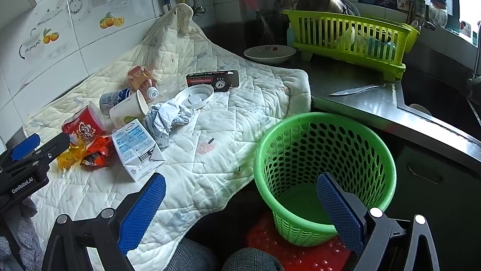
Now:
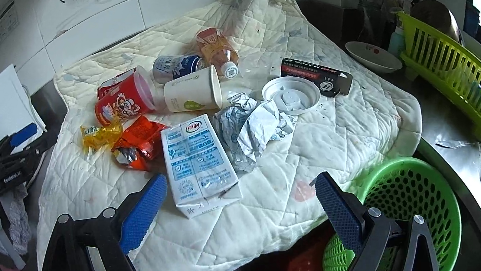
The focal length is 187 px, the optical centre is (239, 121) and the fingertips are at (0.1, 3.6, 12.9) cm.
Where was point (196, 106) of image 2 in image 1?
[132, 119]
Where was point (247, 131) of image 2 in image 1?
[159, 118]
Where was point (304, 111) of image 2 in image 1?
[203, 103]
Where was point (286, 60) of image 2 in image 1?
[189, 75]
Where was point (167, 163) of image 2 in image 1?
[117, 149]
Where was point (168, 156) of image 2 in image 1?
[117, 145]
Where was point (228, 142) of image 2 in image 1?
[151, 130]
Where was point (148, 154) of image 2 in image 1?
[105, 154]
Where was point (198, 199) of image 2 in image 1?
[135, 158]
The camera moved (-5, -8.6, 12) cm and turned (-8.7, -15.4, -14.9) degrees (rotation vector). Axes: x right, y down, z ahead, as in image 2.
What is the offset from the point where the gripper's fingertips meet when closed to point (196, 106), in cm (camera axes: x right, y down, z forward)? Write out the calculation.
Match in image 1: (132, 119)
Lens distortion: too large to triangulate
Estimated depth ≈ 28.0 cm
Right of the camera ≈ -6.6 cm
Down from the camera ≈ -2.3 cm
From the fingertips = (right, down, depth) − fingertips = (-6.6, -2.3, 28.0) − (0.1, 3.6, 12.9) = (-6.7, -5.9, 15.1) cm
Would closing now pinch that exact spot? no
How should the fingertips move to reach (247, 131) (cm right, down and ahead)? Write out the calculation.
Match in image 1: (159, 118)
Lens distortion: small
Without the rotation = (159, 118) rotated by (8.7, 15.4, 14.9) degrees = (219, 77)
Disparity in y = 77 − 131 = -54 px
Pixels from centre = 77 − 121 = -44 px
Depth = (focal length × move down − pixels from centre × move ahead) ÷ disparity = (187 × (-8.6) − (-44) × 12) ÷ (-54) = (-1608.2 − (-528)) ÷ (-54) = -1080.2 ÷ (-54) = 20.0 cm
Right of the camera = (x − centre x) × depth ÷ focal length = (247 − 239) × 20.0 ÷ 187 = 0.9 cm
Down from the camera = (y − centre y) × depth ÷ focal length = (131 − 121) × 20.0 ÷ 187 = 1.1 cm
From the fingertips = (right, down, depth) − fingertips = (0.9, 1.1, 20.0) − (0.1, 3.6, 12.9) = (0.8, -2.5, 7.1) cm
Would closing now pinch that exact spot? no
